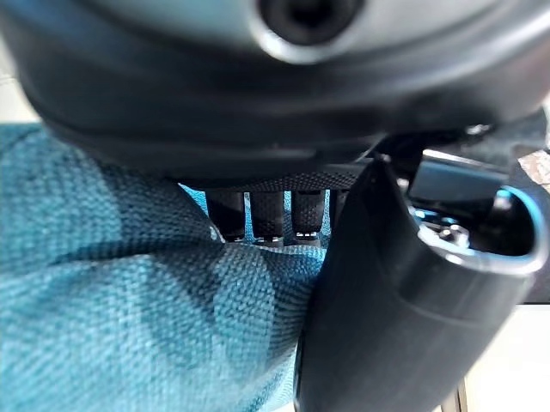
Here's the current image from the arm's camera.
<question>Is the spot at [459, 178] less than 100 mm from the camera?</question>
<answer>Yes.</answer>
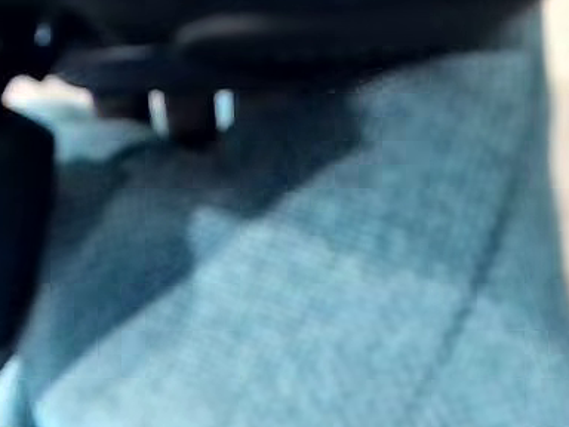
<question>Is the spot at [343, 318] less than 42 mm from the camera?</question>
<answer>No.</answer>
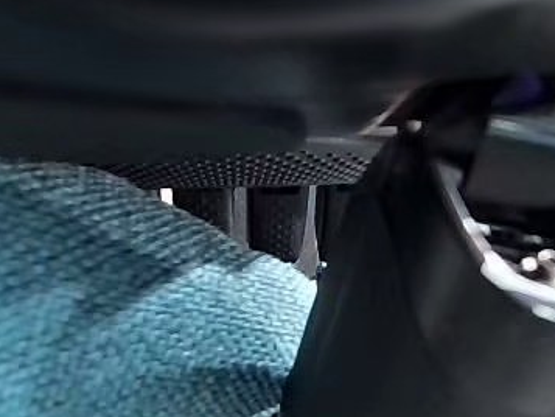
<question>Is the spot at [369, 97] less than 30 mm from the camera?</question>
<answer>No.</answer>
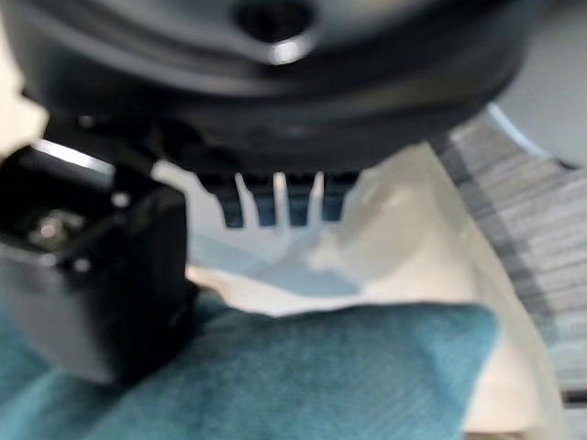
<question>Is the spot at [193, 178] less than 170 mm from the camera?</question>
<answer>No.</answer>
